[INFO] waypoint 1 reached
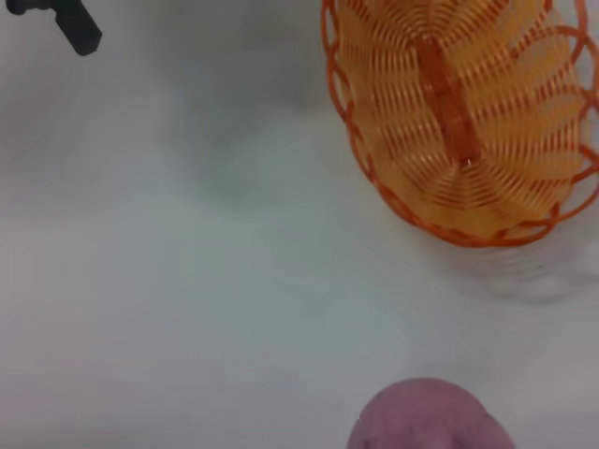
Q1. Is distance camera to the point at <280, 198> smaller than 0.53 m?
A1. yes

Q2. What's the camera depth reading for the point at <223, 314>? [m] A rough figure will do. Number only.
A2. 0.29

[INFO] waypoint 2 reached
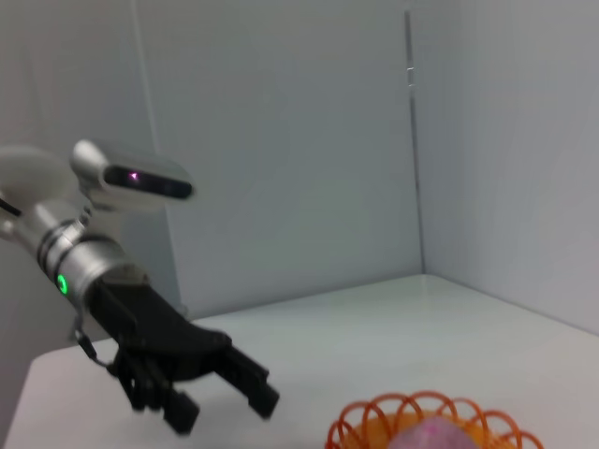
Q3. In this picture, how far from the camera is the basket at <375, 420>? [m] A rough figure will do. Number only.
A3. 0.41

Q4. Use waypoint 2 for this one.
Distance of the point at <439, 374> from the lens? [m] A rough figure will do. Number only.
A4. 0.56

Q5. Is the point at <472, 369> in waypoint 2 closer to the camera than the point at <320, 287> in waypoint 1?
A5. no

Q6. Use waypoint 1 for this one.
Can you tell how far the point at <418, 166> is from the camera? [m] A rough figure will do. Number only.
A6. 0.30

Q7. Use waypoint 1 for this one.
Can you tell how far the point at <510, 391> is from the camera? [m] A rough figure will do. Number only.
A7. 0.27

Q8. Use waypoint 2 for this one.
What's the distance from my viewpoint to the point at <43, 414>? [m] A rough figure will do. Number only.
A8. 0.58

